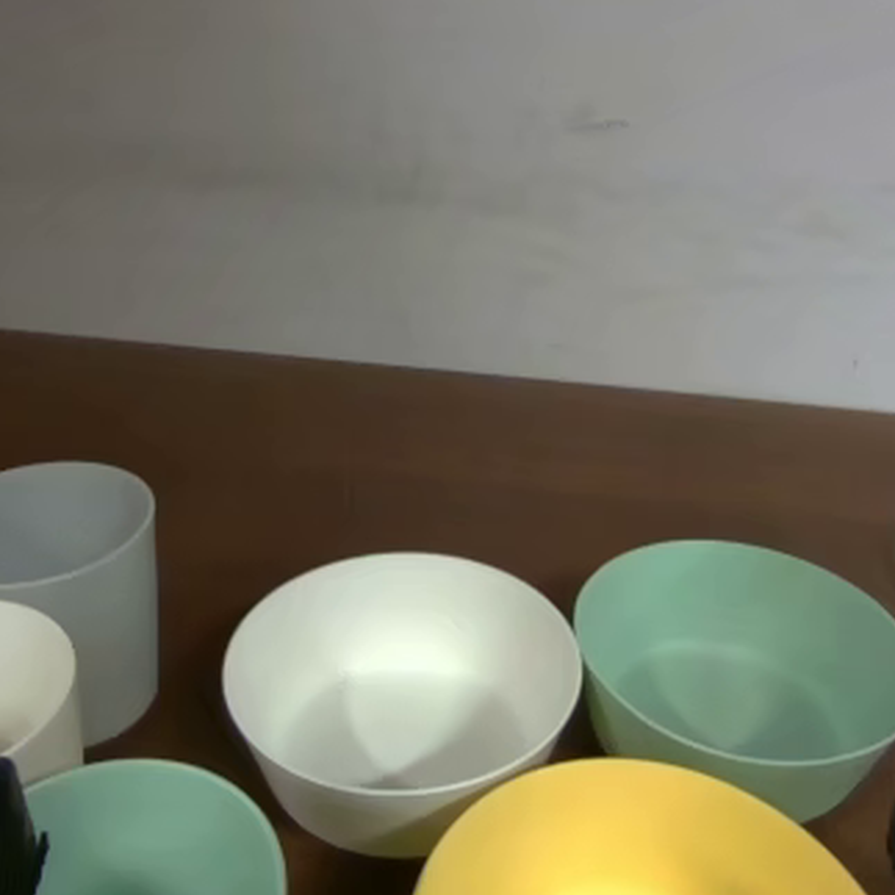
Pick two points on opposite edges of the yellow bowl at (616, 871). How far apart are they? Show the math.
True size ≈ 11.0 cm
Edge pixels: (425, 870), (843, 870)
Apparent size = 843 − 425 = 418 px
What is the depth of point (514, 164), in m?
0.566
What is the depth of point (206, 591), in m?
0.408
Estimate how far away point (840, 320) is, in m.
0.579
